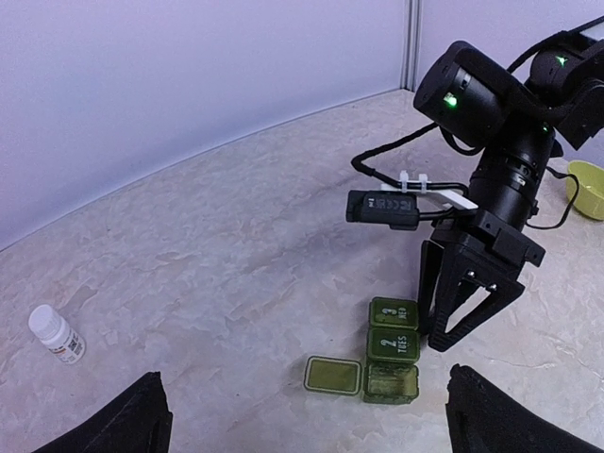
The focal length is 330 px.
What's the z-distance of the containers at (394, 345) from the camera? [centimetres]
The containers at (394, 345) has a depth from the camera of 23 centimetres.
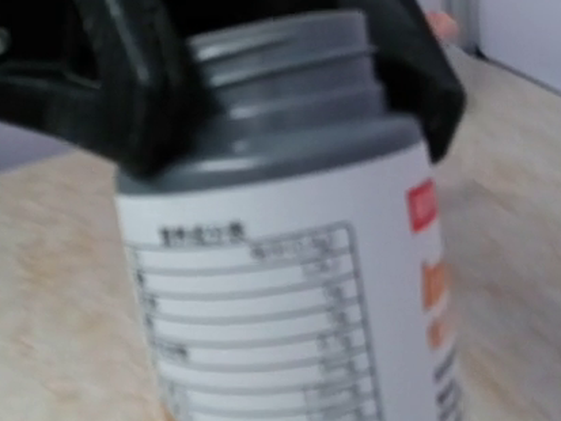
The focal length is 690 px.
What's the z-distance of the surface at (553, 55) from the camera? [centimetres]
The surface at (553, 55) has a depth from the camera of 78 centimetres.
